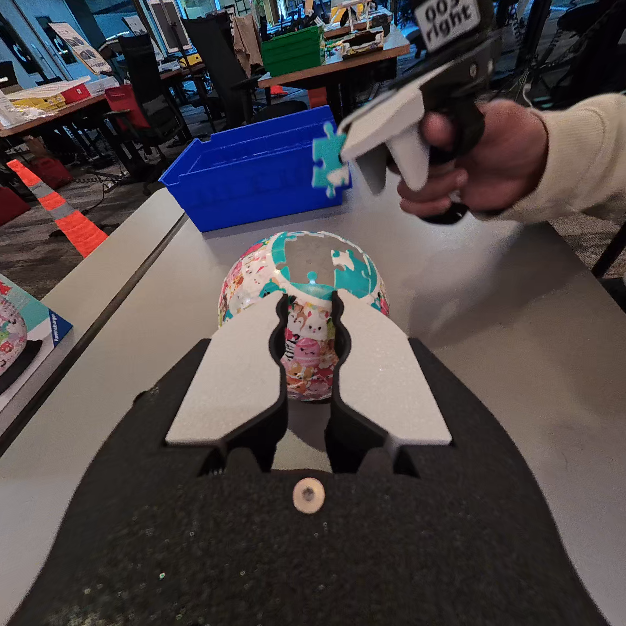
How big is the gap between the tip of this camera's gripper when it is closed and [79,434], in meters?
0.286

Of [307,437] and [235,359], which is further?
[307,437]

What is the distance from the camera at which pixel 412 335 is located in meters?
0.257

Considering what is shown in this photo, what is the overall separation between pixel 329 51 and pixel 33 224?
335.6cm

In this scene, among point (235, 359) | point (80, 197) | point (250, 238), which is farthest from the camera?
point (80, 197)

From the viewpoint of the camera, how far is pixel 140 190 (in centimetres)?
279.7

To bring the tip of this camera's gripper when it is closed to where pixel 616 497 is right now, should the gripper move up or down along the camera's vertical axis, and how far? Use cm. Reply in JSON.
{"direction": "down", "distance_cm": 12.0}

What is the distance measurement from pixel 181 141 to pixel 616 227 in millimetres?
4694

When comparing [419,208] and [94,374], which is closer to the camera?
[419,208]

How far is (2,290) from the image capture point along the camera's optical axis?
0.303 metres

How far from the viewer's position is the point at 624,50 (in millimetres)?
1857

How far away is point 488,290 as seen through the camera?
274 mm

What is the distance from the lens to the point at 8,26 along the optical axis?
316.5 centimetres

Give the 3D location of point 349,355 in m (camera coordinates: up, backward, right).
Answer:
(-0.014, -0.086, 0.012)

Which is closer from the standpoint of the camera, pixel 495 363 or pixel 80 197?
pixel 495 363

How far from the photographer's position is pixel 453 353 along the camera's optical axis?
0.237 metres

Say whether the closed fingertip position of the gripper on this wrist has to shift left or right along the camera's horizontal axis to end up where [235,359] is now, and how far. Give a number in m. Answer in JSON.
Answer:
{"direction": "left", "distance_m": 0.024}

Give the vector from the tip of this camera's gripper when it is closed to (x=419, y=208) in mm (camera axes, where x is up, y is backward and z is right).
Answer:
(84, -92, 96)

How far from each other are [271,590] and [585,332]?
0.306m

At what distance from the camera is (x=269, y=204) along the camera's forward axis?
17.48 inches

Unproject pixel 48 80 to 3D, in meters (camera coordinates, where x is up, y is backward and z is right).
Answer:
(3.096, -3.501, -3.527)

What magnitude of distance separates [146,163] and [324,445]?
3.735 meters

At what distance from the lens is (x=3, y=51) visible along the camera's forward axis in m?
4.993

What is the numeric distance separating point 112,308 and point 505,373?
0.485m

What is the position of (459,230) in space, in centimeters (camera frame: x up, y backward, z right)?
(10.9, -34.6, 19.3)

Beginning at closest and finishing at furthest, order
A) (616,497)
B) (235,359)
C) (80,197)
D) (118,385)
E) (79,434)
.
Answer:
(235,359) < (616,497) < (79,434) < (118,385) < (80,197)

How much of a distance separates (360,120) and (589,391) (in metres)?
0.252
